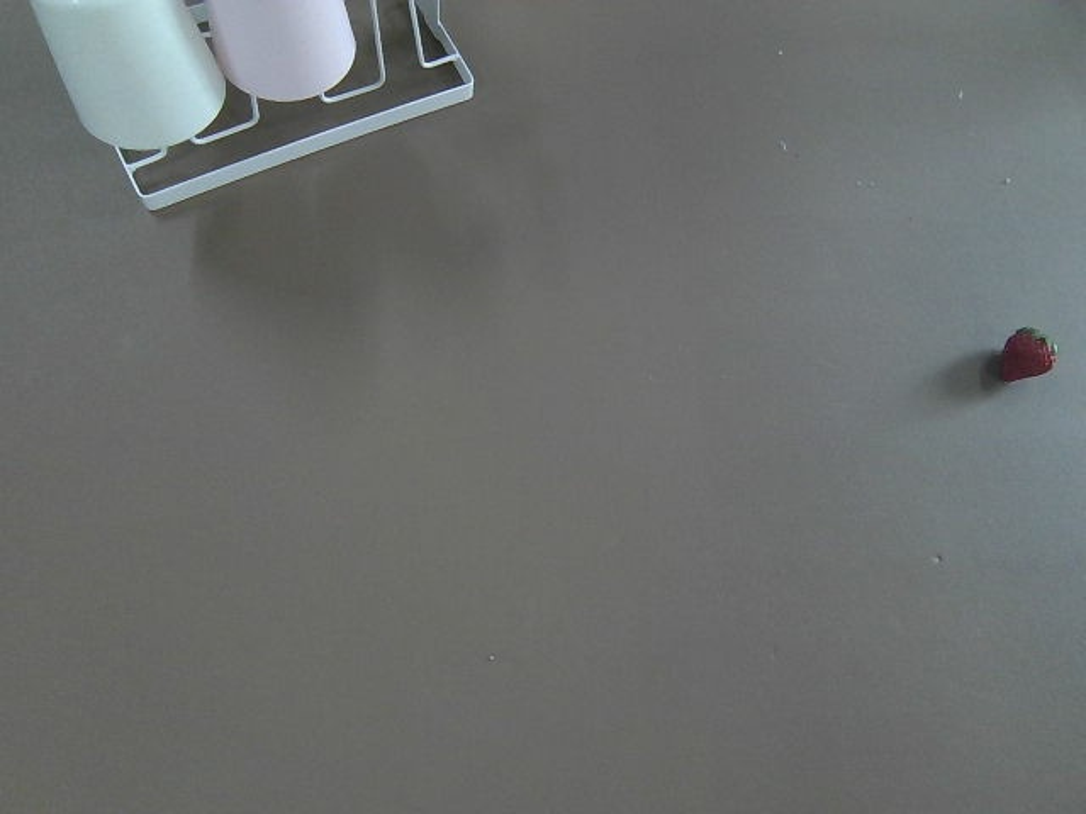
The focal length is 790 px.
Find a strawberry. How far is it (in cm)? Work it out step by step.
Location: (1027, 351)
Opposite edges: (1029, 328), (1029, 377)
Span in pixels = 377 - 328 = 49 px
True span: about 3.2 cm
Depth = focal length * true span / span in pixels = 790 * 3.2 / 49 = 51.6 cm
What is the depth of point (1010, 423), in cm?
52.3
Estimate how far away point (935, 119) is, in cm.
60.3
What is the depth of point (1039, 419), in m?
0.53
